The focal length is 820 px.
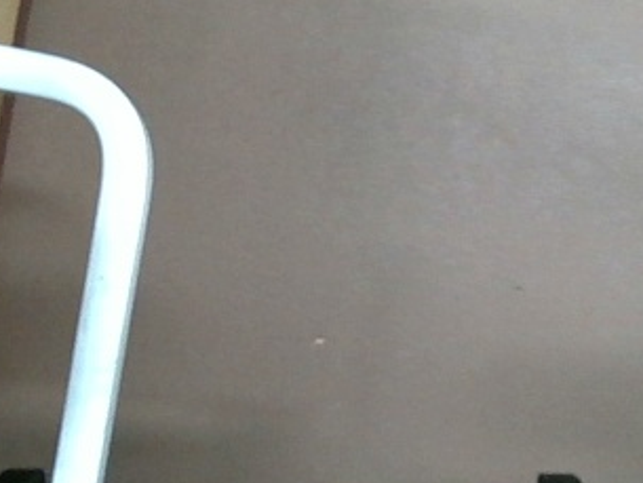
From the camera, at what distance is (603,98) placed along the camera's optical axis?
0.984ft

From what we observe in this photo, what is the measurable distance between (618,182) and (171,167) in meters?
0.164

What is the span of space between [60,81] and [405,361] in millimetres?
195

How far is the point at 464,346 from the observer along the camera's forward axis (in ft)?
0.982

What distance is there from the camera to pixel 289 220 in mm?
294

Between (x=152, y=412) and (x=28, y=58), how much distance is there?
0.605 feet

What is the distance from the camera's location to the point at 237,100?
291 millimetres

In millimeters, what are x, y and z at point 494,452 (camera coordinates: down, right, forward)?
(77, 64, 301)

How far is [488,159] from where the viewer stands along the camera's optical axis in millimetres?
298

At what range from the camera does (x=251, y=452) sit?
295 millimetres

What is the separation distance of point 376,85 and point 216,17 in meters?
0.062

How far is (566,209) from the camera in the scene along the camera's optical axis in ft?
0.985

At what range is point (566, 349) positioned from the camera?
302mm

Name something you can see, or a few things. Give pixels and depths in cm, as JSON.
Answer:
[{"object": "handle", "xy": [100, 327], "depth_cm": 13.1}]

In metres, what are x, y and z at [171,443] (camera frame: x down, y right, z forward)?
(0.071, -0.053, 0.293)
